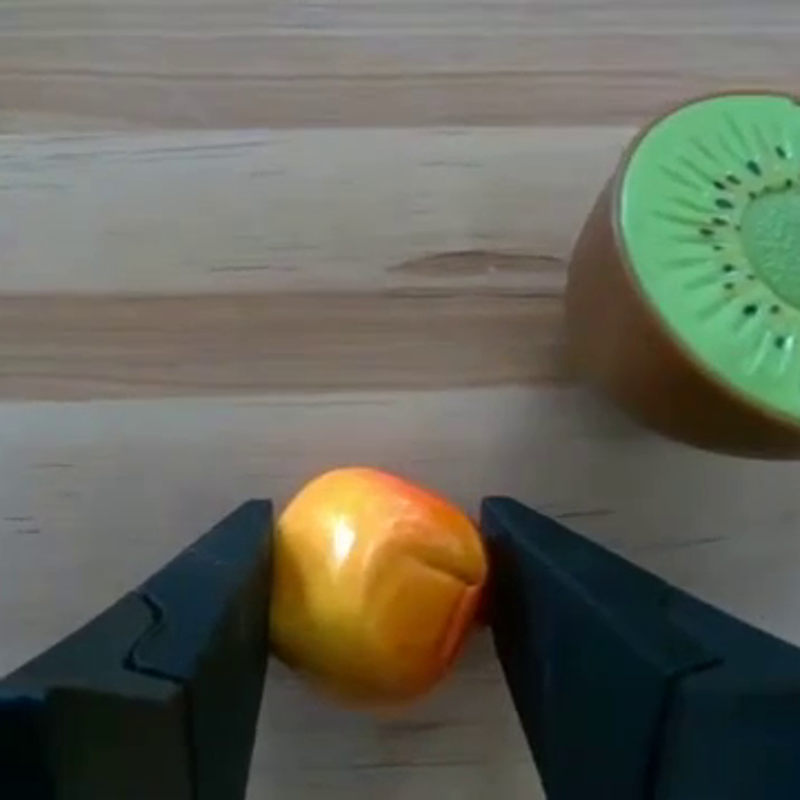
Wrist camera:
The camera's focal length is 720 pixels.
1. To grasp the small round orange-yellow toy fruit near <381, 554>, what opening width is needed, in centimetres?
Around 3 centimetres, I'd say.
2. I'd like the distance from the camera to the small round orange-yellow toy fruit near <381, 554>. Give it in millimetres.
Around 87 millimetres.
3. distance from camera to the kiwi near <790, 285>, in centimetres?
Estimated at 8 centimetres.
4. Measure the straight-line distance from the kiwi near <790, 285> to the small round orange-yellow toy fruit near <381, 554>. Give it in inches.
2 inches or so.
